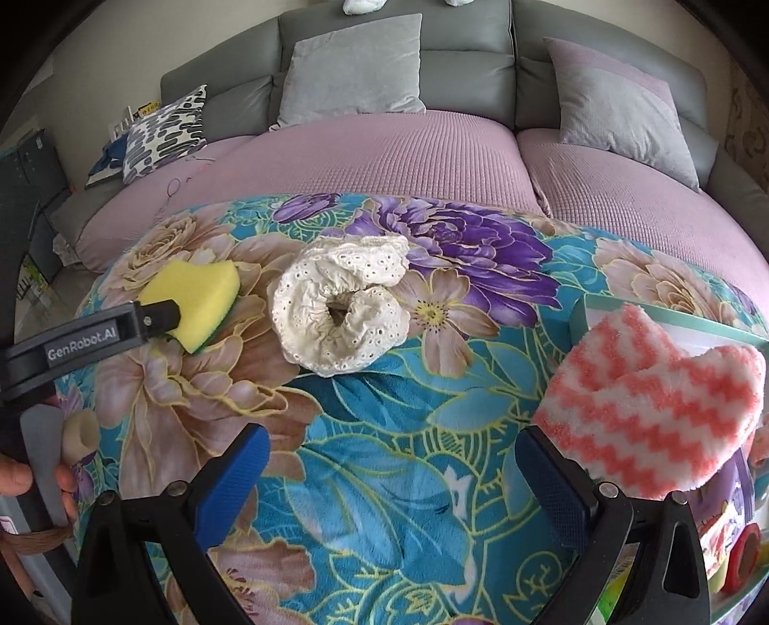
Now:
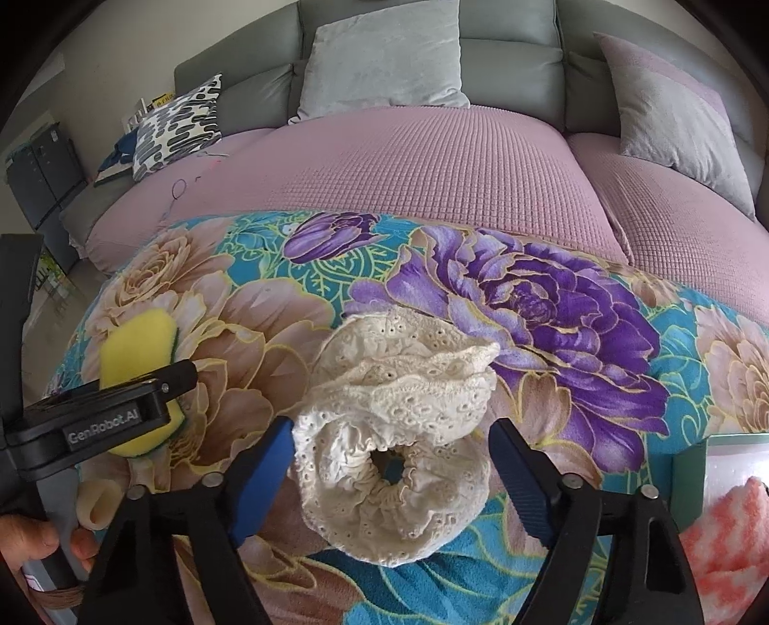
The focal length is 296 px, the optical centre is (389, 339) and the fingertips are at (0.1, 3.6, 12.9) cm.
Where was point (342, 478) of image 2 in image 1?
[310, 323]
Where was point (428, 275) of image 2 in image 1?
[373, 222]
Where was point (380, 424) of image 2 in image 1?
[331, 269]
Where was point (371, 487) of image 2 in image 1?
[329, 329]
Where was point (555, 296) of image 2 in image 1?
[462, 228]
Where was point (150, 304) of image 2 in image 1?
[165, 261]
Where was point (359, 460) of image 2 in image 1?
[320, 307]
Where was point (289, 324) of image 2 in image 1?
[278, 256]
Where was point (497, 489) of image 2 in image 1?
[416, 332]
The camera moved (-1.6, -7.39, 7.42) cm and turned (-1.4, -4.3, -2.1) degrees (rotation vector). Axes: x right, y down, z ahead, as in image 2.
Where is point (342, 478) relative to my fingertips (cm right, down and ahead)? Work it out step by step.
Match in image 1: (310, 323)
Lens distortion: too large to triangulate
Depth by eye ≈ 10.9 cm
Right of the camera ≈ -1.9 cm
Down from the camera ≈ 5.6 cm
From the fingertips = (right, down, depth) − fingertips = (-1.9, 5.6, 10.9) − (0.1, 3.6, 12.9) = (-2.0, 2.0, -2.0) cm
If I closed now, would that point be between the fingertips? maybe
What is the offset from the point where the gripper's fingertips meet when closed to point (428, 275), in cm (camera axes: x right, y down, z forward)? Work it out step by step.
Match in image 1: (373, 222)
Lens distortion: too large to triangulate
Depth by eye ≈ 18.3 cm
Right of the camera = (x − centre x) × depth / focal length = (428 − 389) × 18.3 / 296 = 2.4 cm
Down from the camera = (y − centre y) × depth / focal length = (275 − 339) × 18.3 / 296 = -4.0 cm
From the fingertips = (right, down, depth) − fingertips = (2.4, -4.0, 18.3) − (0.1, 3.6, 12.9) = (2.3, -7.6, 5.4) cm
If I closed now, would that point be between the fingertips? no
